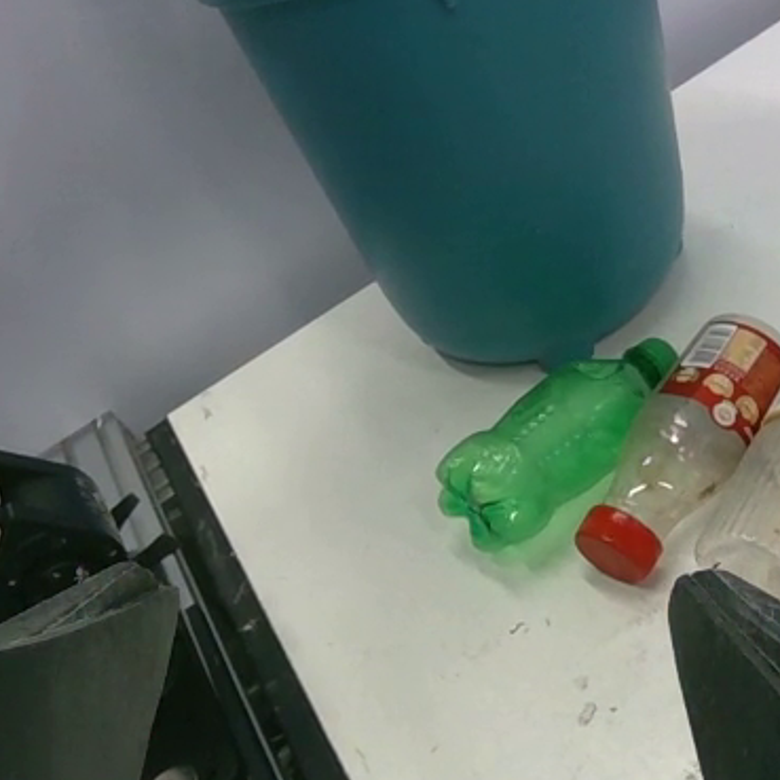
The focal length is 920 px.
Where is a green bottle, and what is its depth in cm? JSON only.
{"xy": [542, 442], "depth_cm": 46.7}
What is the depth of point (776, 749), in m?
0.106
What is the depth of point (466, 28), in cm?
40.8
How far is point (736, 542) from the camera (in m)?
0.397
